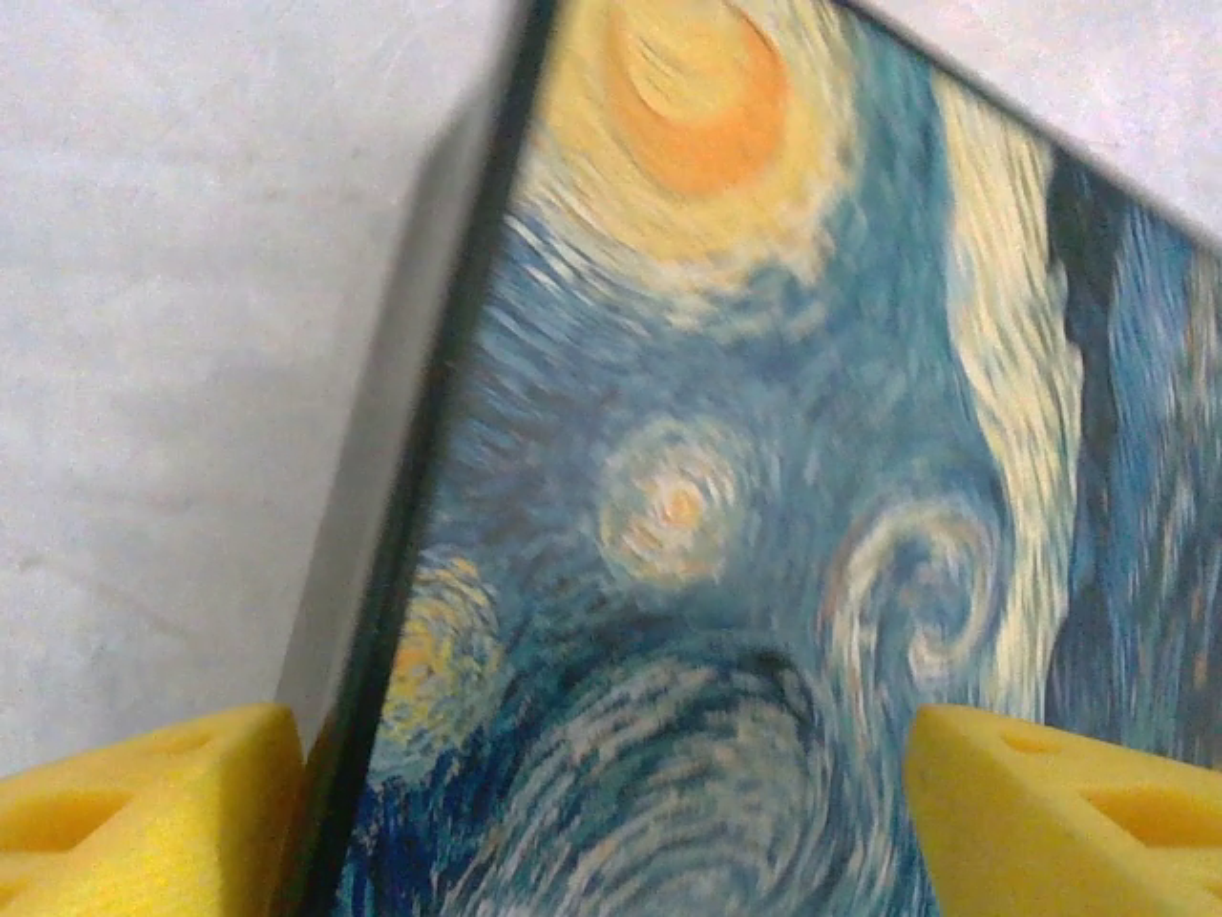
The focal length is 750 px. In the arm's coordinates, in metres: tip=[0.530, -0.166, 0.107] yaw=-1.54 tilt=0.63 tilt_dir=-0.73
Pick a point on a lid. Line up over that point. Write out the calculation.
Lid: pixel (764, 497)
Spot straight below the gripper: (606, 744)
Gap right in the picture ≈ 0.020 m
Gap up in the picture ≈ 0.030 m
Picture right, in the arm's axes = (cos(yaw), sin(yaw)) = (cos(-1.54), sin(-1.54)) = (0.031, -1.000)
Picture up, in the arm's axes = (-sin(yaw), cos(yaw)) = (1.000, 0.031)
Move = gap right · picture right + gap up · picture up = 0.020 · (0.031, -1.000) + 0.030 · (1.000, 0.031) = (0.031, -0.019) m
Target = tip + move = (0.530, -0.166) + (0.031, -0.019) = (0.561, -0.185) m
Length of the move = √(0.031² + (-0.019)²) = 0.036 m
Lined up to begin with (within 0.02 m)? 0.036 ≥ 0.02, so no
